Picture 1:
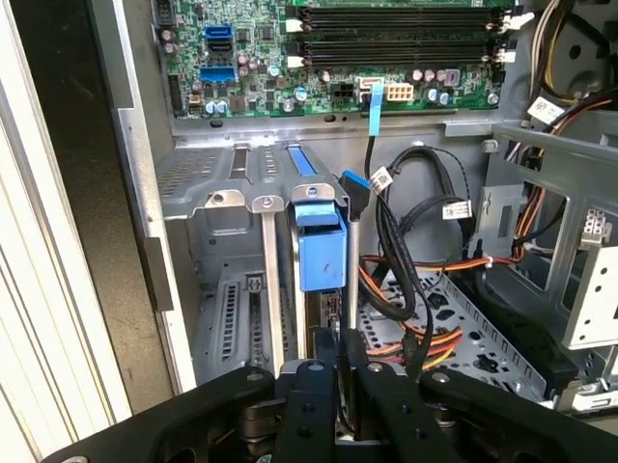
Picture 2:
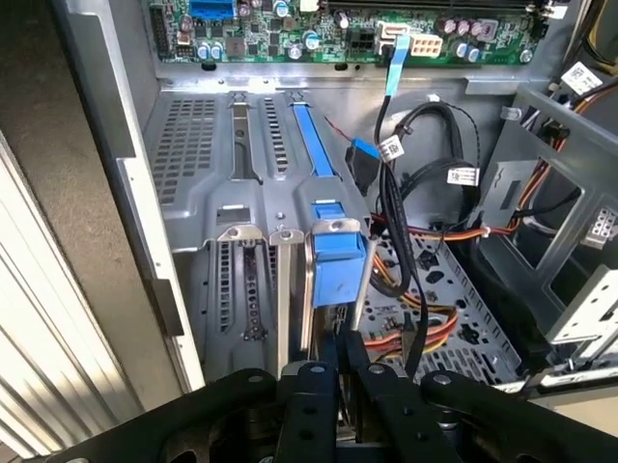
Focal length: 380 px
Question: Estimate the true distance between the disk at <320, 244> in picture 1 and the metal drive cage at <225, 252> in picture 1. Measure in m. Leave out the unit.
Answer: 0.181

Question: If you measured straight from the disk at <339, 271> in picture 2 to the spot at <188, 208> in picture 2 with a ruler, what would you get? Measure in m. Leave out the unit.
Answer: 0.064

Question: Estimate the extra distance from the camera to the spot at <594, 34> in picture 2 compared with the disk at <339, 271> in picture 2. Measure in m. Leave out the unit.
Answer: 0.103

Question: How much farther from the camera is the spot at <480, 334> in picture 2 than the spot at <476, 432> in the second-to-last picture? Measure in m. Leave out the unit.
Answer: 0.176

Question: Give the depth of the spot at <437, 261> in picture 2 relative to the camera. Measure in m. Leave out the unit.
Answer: 0.328

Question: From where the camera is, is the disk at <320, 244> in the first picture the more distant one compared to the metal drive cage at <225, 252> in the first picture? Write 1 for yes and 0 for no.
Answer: 0

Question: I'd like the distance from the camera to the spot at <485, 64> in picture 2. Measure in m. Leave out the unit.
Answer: 0.256

